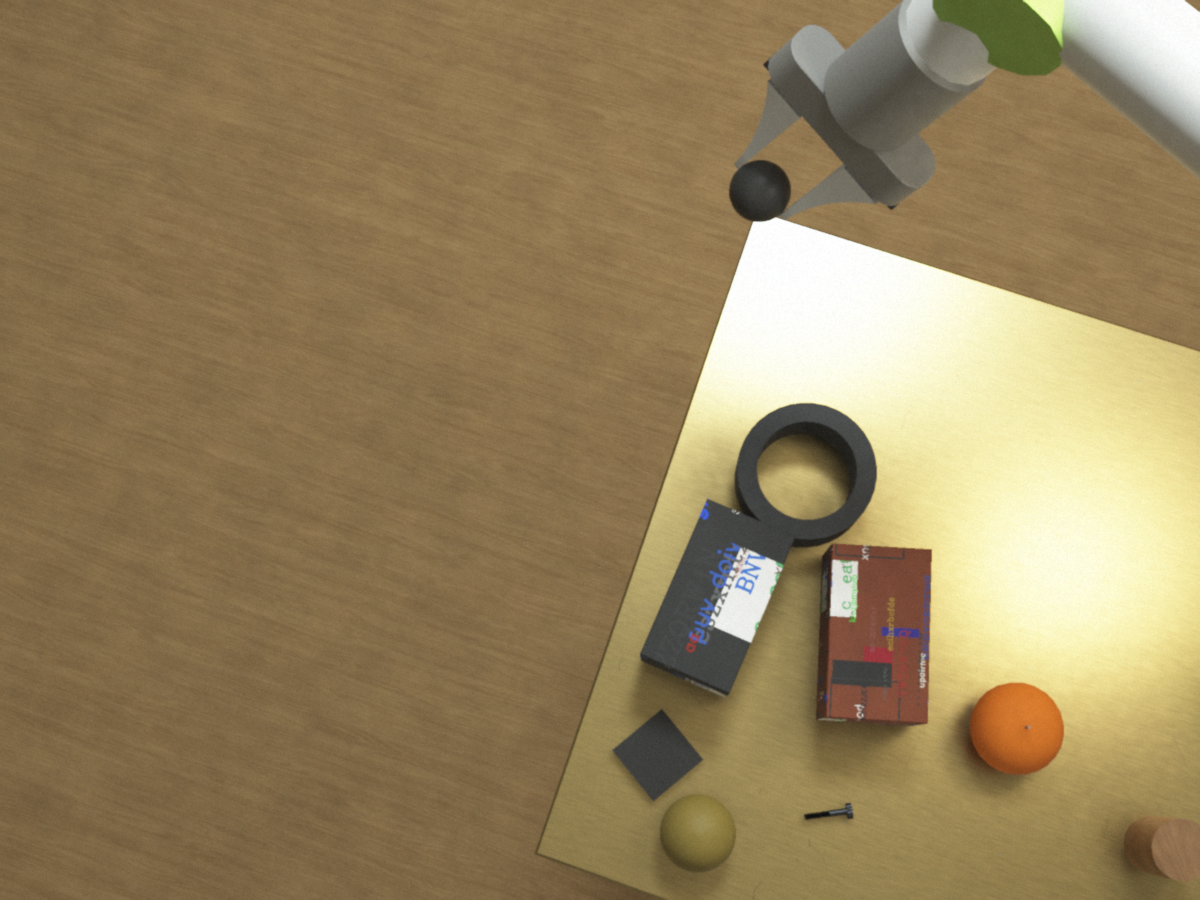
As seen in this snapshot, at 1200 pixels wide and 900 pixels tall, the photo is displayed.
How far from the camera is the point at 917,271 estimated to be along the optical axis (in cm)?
129.8

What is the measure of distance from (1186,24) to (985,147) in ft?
5.113

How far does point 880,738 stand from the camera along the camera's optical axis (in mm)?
1229

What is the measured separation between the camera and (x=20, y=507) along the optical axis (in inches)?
88.06

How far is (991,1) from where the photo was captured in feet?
2.629

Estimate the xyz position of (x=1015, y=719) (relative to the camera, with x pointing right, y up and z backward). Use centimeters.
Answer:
(30.2, -19.6, -116.7)

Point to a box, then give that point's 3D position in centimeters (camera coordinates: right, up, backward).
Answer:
(717, 598), at (8.6, -10.9, -117.7)

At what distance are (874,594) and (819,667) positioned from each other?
86 mm

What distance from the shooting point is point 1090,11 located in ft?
2.568

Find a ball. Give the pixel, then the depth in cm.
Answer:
(760, 191), 101.2 cm

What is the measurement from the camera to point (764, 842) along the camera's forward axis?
3.994ft

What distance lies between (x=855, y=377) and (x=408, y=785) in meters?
1.100

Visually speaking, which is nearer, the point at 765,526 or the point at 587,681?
the point at 765,526

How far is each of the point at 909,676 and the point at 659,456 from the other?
1075mm

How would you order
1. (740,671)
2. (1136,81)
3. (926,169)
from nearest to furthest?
1. (1136,81)
2. (926,169)
3. (740,671)

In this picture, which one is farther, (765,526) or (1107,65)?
(765,526)

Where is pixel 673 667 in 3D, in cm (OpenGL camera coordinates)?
(5.4, -15.8, -116.9)

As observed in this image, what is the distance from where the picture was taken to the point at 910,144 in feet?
3.120

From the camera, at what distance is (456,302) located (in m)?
2.270
